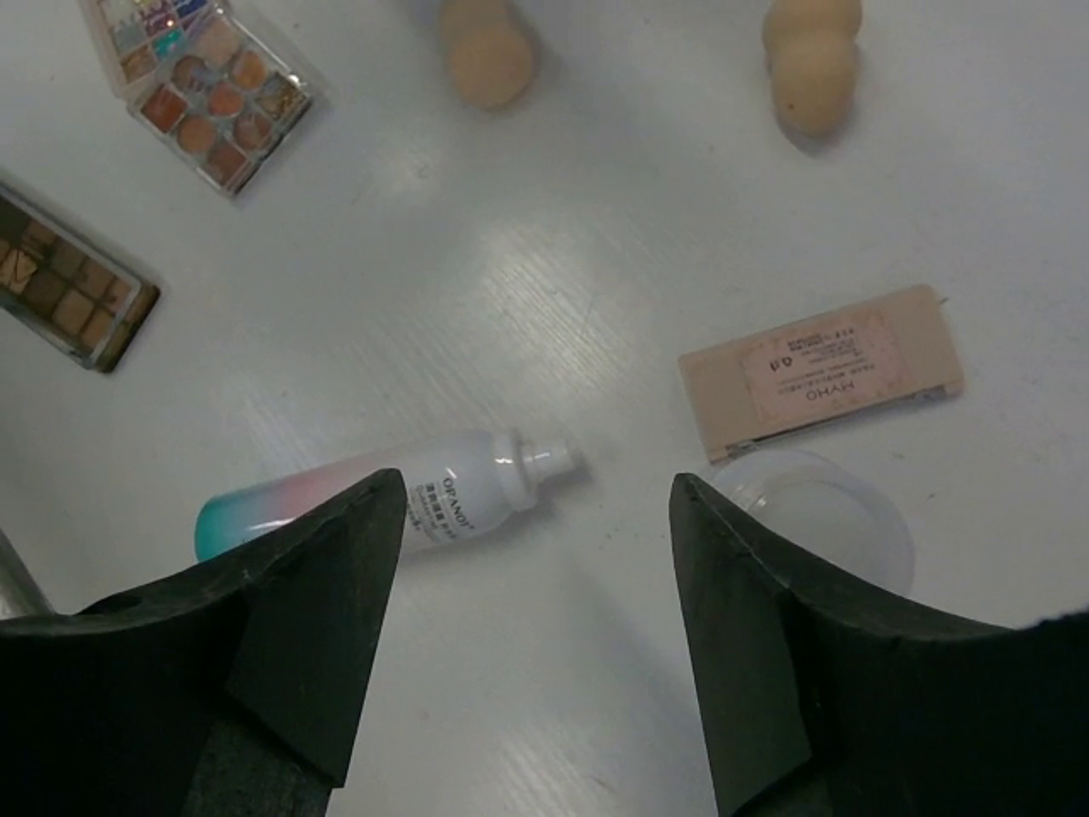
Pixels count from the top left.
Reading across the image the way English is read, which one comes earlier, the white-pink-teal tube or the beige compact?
the white-pink-teal tube
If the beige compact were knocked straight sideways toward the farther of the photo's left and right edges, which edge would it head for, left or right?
left
